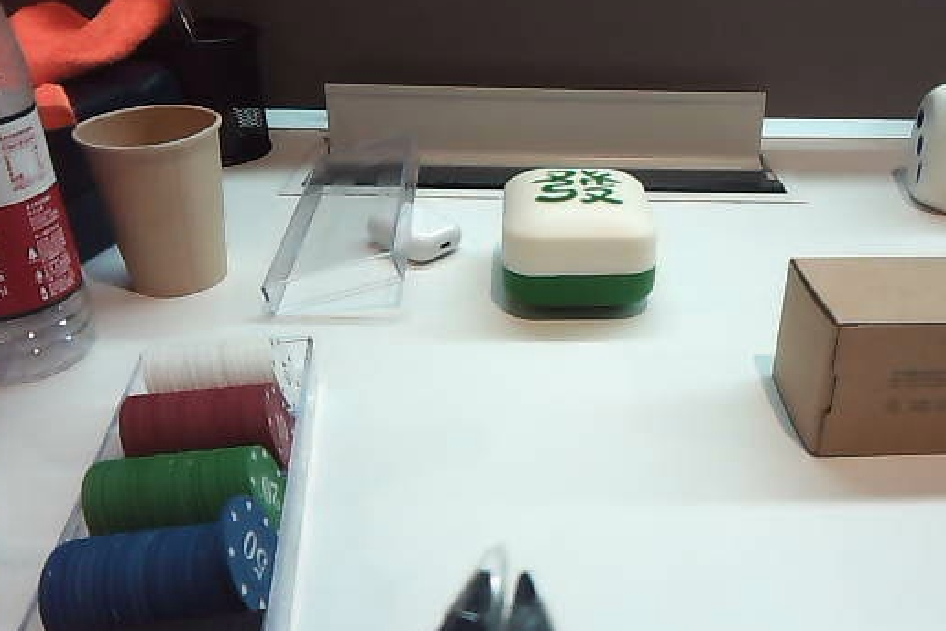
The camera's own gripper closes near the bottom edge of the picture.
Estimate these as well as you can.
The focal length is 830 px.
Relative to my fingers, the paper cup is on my left.
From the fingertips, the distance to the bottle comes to 38.7 centimeters.
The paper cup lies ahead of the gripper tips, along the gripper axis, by 34.4 centimeters.
